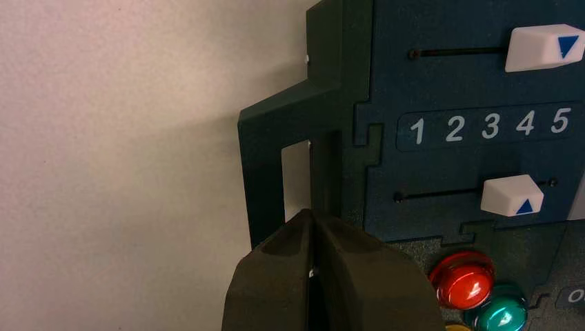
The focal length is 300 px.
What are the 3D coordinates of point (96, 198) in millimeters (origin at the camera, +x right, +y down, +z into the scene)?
(-126, 21, 192)

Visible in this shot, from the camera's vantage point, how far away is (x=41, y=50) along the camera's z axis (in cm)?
15.7

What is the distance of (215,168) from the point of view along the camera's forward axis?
0.633 feet

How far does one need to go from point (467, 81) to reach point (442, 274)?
9.1 cm

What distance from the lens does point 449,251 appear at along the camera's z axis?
145 millimetres

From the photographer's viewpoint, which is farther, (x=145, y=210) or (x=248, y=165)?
(x=145, y=210)

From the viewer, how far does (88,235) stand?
202mm

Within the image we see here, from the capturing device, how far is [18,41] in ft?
0.51

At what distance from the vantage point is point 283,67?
0.17 m

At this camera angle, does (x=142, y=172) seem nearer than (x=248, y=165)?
No

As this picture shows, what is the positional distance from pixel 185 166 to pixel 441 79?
150 mm

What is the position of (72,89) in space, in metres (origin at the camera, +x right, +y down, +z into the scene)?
(-0.123, -0.043, 0.166)

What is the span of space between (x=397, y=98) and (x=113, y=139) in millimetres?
162

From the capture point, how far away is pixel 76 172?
184 millimetres

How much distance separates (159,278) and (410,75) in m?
0.22

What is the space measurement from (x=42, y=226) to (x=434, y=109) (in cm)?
24.3

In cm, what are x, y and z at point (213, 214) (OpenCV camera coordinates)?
(-5.4, 3.3, 20.6)

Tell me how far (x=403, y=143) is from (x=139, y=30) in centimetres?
14.6

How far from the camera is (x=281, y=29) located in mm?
166

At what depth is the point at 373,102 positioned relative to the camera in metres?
0.12

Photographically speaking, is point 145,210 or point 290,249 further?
point 145,210
